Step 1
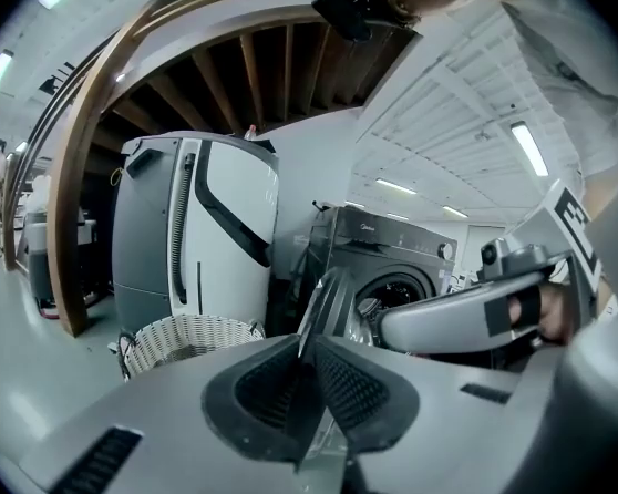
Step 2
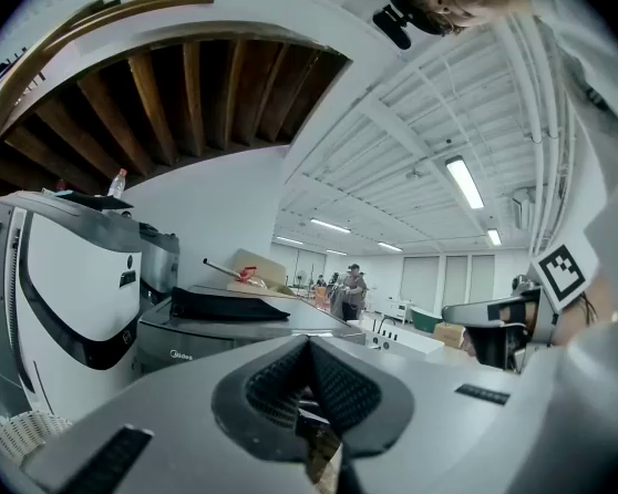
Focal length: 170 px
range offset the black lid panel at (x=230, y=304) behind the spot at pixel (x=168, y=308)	16cm.
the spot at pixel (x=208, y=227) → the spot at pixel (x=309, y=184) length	194cm.
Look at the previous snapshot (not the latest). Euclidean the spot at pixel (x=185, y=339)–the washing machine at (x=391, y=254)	80cm.
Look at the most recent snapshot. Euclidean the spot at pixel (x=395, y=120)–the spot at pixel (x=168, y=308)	202cm.
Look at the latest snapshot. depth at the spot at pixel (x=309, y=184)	288cm.
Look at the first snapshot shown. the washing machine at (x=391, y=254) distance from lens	54cm.
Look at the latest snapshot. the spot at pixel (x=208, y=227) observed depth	149cm.
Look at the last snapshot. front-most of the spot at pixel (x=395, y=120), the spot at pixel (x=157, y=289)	The spot at pixel (x=157, y=289).
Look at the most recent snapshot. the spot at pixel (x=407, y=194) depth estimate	264cm.
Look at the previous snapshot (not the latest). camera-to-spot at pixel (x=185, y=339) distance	47cm.
